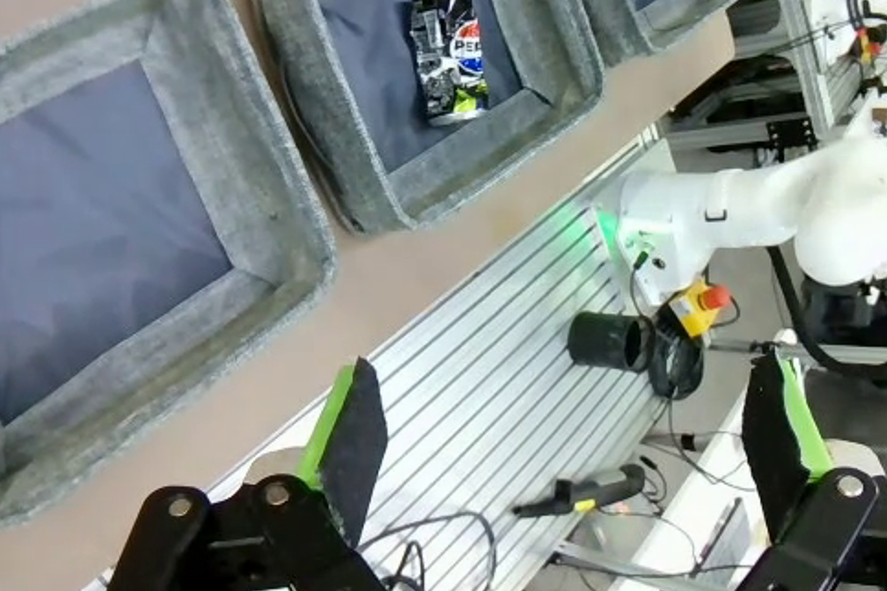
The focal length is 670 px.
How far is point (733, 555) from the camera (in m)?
1.05
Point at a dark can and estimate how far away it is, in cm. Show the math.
Location: (443, 22)
Edge pixels: (415, 61), (482, 49)
Size in pixels = sqrt((482 - 415)**2 + (61 - 49)**2) = 68 px
Real size ~ 5.8 cm
Distance from the camera = focal length * real size / size in pixels = 670 * 5.8 / 68 = 57.1 cm
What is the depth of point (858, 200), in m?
0.74
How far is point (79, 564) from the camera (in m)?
0.33
